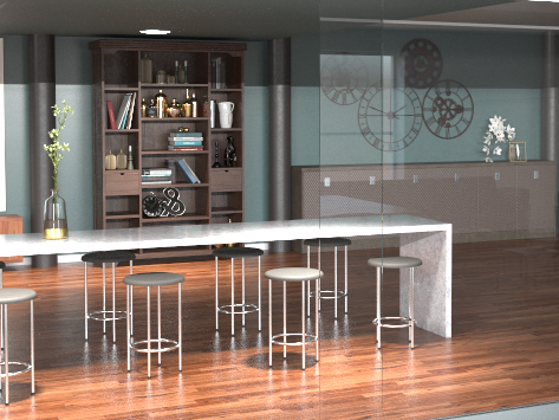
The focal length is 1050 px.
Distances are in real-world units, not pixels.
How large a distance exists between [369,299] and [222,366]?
172 centimetres

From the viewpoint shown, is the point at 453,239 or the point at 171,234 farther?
the point at 171,234

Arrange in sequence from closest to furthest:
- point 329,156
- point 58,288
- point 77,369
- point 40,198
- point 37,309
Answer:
point 329,156 → point 77,369 → point 37,309 → point 58,288 → point 40,198

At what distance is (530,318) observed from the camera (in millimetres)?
4594

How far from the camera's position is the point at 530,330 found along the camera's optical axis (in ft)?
15.1

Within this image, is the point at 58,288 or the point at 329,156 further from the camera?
the point at 58,288

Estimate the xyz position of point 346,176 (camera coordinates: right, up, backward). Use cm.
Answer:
(27, 13, -422)

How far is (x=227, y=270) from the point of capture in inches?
359

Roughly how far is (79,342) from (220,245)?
3.40 metres

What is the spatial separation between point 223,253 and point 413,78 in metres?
2.55

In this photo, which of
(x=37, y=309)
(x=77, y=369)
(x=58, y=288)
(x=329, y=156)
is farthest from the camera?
(x=58, y=288)

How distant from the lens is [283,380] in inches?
217

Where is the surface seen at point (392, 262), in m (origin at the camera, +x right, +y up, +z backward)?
(0.47, -0.21, -4.32)

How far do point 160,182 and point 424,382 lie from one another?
5.46 meters

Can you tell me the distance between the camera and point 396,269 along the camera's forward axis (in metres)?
4.33

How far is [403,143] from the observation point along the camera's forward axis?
4.29 m

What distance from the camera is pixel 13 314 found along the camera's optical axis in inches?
290

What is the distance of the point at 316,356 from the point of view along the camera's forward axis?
5875 millimetres

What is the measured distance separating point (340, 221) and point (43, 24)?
15.1ft

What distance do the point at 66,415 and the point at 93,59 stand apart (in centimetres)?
513

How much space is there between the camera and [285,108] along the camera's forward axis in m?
10.1

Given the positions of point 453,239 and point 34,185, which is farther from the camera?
point 34,185

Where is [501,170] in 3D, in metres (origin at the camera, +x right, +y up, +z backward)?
(0.96, 0.17, -4.47)
